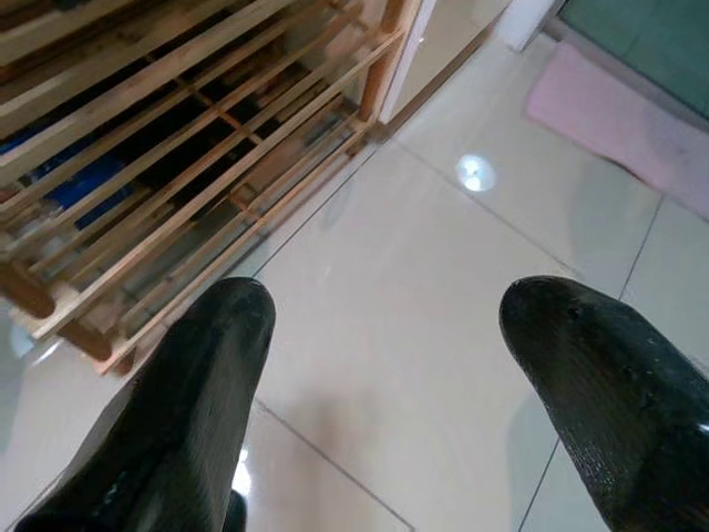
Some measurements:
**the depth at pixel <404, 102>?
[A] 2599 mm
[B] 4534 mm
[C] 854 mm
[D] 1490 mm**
[C] 854 mm

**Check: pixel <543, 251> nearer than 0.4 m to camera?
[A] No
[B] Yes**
[A] No

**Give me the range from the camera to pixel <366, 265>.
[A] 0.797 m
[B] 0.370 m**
[A] 0.797 m

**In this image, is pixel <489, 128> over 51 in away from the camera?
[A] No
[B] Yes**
[A] No

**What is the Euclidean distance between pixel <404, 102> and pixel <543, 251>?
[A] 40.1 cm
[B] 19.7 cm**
[A] 40.1 cm

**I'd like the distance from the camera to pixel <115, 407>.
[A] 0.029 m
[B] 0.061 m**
[B] 0.061 m

